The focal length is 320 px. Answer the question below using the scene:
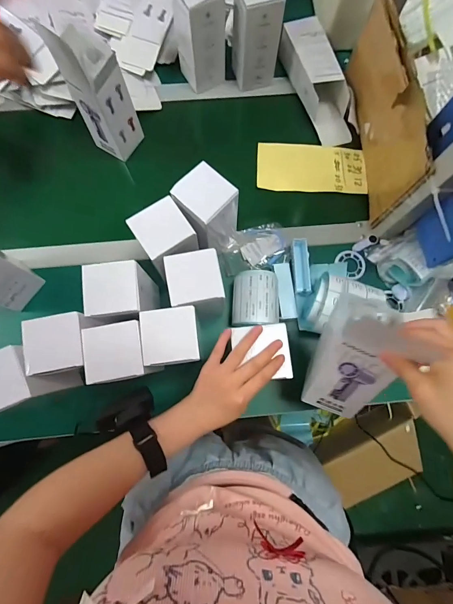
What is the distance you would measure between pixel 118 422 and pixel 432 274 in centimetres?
54.7

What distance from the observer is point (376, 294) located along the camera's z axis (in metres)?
0.519

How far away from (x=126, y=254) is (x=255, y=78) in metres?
0.454

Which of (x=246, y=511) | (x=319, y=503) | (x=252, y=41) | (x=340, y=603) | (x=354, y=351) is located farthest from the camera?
(x=252, y=41)

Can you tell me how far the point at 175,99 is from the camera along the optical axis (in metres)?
0.686

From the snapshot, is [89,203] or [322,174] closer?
[322,174]

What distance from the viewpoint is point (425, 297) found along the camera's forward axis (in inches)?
22.03

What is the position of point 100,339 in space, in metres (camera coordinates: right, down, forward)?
(-0.168, 0.051, 0.426)

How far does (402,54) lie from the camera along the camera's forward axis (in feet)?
1.617

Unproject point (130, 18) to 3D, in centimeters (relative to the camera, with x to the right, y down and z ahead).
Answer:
(-19.4, -57.1, 64.5)

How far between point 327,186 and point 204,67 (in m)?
0.349

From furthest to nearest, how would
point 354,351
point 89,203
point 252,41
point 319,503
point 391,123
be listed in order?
point 89,203 → point 252,41 → point 391,123 → point 319,503 → point 354,351

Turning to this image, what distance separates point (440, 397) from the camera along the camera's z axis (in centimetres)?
27.3

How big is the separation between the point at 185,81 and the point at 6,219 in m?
0.587

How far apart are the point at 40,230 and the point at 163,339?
29.51 inches

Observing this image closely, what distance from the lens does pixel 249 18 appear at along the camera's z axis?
0.552m

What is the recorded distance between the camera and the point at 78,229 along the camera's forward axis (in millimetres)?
1002

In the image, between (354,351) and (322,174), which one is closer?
(354,351)

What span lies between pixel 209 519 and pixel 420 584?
1.115 m

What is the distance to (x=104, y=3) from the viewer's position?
2.151 ft

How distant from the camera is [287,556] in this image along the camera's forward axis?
22.6 centimetres

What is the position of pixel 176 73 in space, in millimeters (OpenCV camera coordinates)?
(-108, -491, 686)

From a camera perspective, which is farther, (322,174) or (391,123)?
(322,174)
